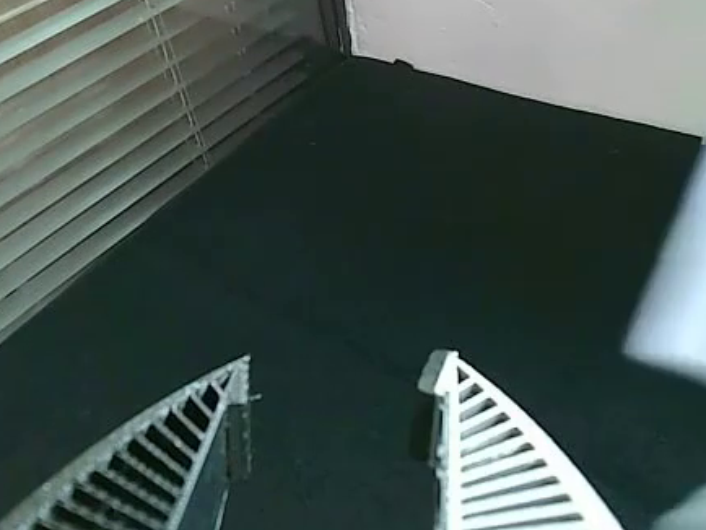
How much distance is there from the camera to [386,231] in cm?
53.9

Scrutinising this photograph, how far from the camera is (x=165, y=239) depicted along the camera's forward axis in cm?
58.1

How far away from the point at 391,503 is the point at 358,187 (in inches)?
10.61

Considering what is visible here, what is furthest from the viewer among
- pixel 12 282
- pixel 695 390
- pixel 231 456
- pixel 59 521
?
pixel 12 282

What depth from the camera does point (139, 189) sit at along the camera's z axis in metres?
0.628

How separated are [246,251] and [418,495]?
0.239 meters

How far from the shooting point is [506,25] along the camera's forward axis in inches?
24.56

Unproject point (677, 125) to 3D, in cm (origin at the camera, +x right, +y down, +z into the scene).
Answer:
(25.1, -10.8, 58.8)

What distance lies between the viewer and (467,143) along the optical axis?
0.601 m

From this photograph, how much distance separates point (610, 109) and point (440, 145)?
14.2 cm

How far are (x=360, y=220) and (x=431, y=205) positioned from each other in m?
0.054

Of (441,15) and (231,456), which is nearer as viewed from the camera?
(231,456)

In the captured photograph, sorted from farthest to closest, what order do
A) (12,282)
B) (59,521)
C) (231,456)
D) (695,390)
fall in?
(12,282) > (695,390) > (231,456) > (59,521)

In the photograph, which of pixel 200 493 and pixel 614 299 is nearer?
pixel 200 493

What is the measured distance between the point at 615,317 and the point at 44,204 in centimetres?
42.3

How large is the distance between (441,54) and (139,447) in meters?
0.632

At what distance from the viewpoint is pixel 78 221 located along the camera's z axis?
0.596 meters

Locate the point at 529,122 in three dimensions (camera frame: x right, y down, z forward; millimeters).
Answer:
(143, -116, 609)

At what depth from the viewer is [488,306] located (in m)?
0.473

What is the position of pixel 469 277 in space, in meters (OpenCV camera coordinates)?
(0.077, 0.008, 0.494)

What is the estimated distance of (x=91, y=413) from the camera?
473mm

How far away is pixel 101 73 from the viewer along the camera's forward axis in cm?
56.9

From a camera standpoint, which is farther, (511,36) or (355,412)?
(511,36)
